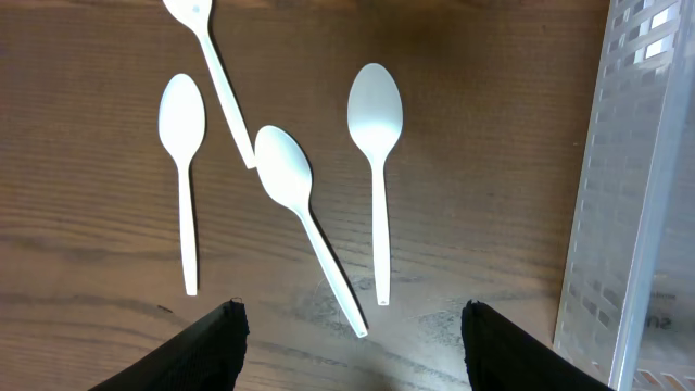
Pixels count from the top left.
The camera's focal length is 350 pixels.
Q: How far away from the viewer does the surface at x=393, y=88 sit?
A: I'd say 23.8 cm.
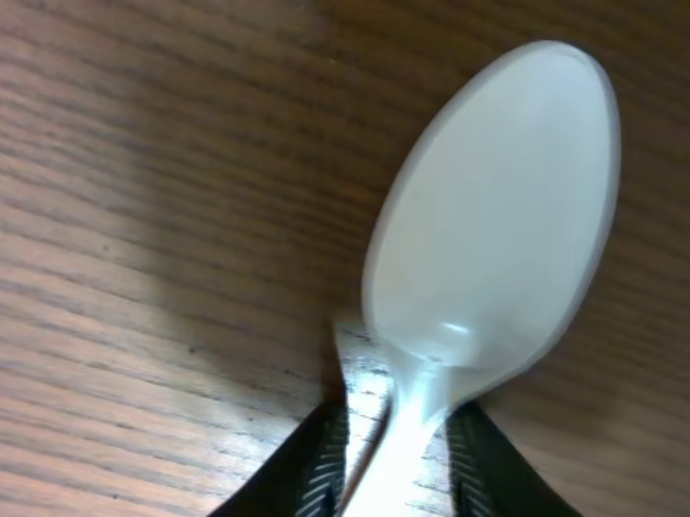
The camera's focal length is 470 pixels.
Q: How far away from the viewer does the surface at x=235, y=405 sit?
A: I'd say 9.8 cm.
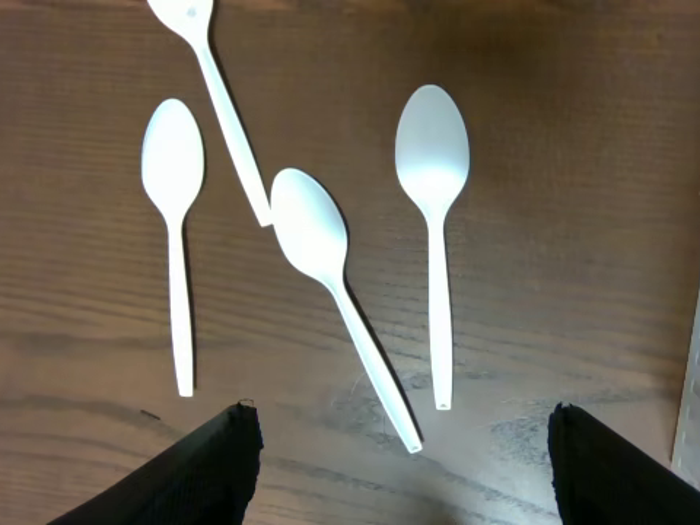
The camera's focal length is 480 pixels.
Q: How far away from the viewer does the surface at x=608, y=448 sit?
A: I'd say 6.9 cm.
